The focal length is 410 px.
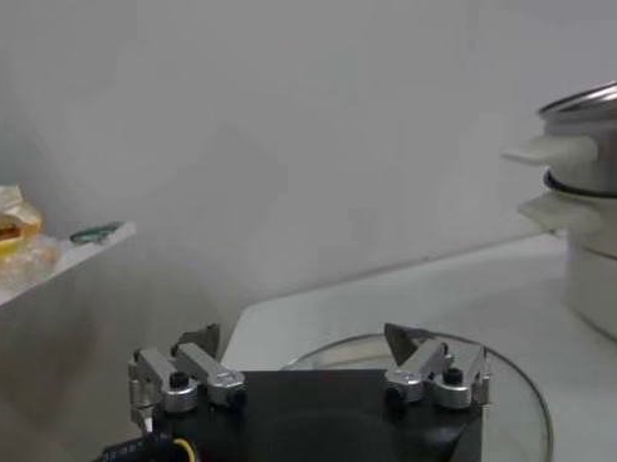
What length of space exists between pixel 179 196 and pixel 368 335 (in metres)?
0.41

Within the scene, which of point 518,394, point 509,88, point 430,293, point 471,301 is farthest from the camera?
point 509,88

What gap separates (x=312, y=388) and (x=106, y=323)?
75.4 centimetres

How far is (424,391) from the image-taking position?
161mm

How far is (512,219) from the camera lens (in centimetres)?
70.6

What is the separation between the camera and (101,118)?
698 mm

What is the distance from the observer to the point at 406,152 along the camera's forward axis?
27.07 inches

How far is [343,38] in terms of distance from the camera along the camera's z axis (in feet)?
2.13

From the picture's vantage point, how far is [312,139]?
2.263ft

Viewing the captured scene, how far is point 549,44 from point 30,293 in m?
1.01

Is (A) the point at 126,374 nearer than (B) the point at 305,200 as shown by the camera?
No

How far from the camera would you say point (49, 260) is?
1.300ft

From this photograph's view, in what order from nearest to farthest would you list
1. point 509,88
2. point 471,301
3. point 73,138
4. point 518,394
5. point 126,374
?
point 518,394 → point 471,301 → point 509,88 → point 73,138 → point 126,374

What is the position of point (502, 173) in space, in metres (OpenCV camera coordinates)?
(0.313, -0.092, 0.689)

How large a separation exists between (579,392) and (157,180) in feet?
2.14

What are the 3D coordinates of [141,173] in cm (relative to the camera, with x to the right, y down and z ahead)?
(-29.8, -10.2, 71.7)

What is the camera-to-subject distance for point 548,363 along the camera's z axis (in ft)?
1.30

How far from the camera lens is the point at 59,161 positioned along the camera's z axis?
0.72m

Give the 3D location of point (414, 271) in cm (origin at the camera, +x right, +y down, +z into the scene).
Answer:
(17.1, 6.7, 68.5)

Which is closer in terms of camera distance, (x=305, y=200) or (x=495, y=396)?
(x=495, y=396)

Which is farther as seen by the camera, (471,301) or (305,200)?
(305,200)

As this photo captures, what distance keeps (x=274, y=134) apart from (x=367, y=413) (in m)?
0.59

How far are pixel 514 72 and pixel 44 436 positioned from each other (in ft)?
3.77
